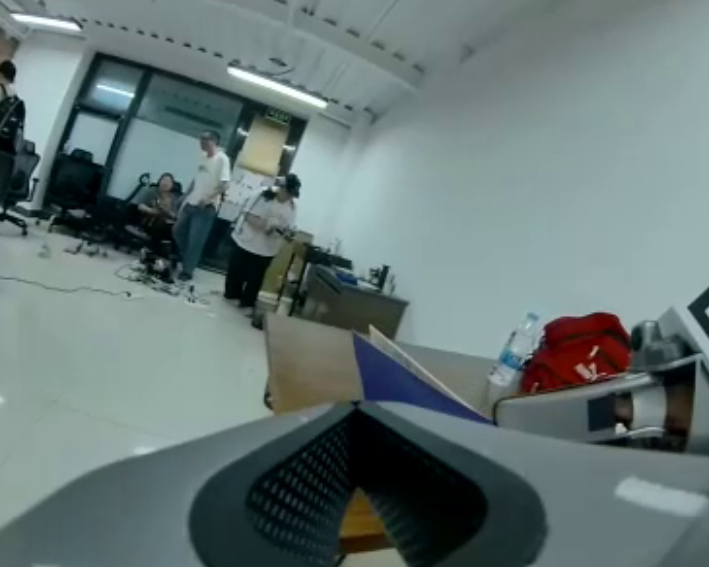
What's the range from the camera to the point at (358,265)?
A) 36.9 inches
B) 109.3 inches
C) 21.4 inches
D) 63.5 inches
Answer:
B
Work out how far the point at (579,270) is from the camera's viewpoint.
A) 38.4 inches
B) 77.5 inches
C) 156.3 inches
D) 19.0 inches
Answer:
A
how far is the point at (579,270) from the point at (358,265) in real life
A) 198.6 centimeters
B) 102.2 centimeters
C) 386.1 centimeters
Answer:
A
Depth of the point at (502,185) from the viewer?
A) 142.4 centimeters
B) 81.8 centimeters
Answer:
A
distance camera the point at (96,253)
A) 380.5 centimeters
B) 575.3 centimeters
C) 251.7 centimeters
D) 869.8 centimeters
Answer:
C
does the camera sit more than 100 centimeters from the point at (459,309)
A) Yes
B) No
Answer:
A
